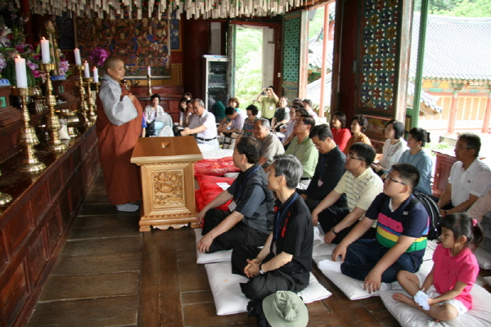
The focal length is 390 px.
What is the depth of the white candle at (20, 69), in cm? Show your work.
Opposite edges: (19, 55), (21, 88)
Actual span ≈ 18.3 cm
Apparent span = √((21 - 19)² + (88 - 55)²) = 33 px
Depth = focal length · actual span / apparent span = 390 · 18.3 / 33 = 216.3 cm
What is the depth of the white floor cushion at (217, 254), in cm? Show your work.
Opposite edges: (196, 250), (231, 250)
Actual span ≈ 24.1 cm
Apparent span = 231 - 196 = 35 px
Depth = focal length · actual span / apparent span = 390 · 24.1 / 35 = 268.5 cm
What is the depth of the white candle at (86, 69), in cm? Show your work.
Opposite edges: (86, 60), (87, 78)
Actual span ≈ 22.5 cm
Apparent span = √((87 - 86)² + (78 - 60)²) = 18 px
Depth = focal length · actual span / apparent span = 390 · 22.5 / 18 = 487.5 cm
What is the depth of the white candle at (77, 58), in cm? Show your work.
Opposite edges: (76, 48), (78, 65)
Actual span ≈ 18.7 cm
Apparent span = √((78 - 76)² + (65 - 48)²) = 17 px
Depth = focal length · actual span / apparent span = 390 · 18.7 / 17 = 429.0 cm
